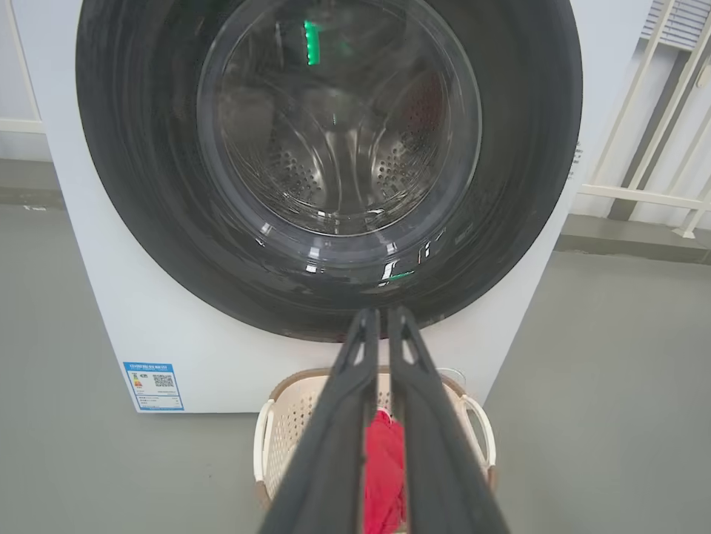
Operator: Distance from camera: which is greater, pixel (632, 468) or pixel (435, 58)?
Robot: That's pixel (632, 468).
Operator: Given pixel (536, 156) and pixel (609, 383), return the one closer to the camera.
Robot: The closer one is pixel (536, 156).
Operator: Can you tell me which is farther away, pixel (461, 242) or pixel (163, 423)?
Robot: Farther: pixel (163, 423)
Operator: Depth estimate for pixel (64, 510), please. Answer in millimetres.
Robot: The camera is 458 millimeters from pixel (64, 510).
